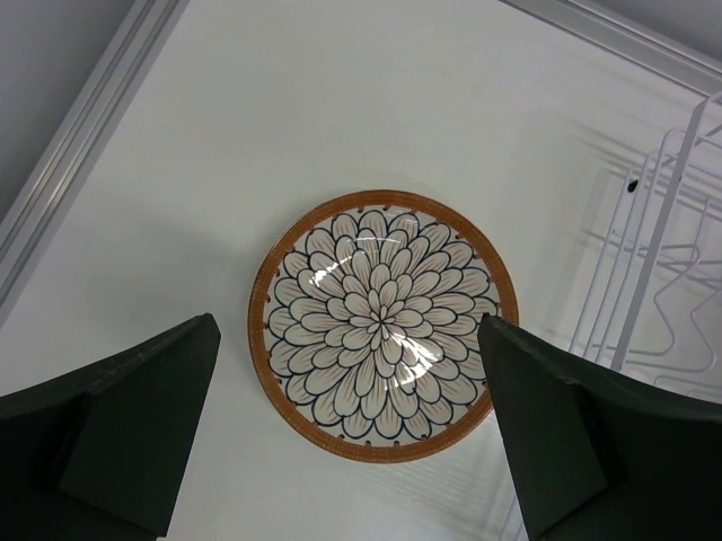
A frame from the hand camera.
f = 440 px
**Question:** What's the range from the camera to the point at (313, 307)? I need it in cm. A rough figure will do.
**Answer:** 35

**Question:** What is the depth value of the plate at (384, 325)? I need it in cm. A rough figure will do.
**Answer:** 35

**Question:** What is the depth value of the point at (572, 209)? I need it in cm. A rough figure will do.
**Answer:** 39

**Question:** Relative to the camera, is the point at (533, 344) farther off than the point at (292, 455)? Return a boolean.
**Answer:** False

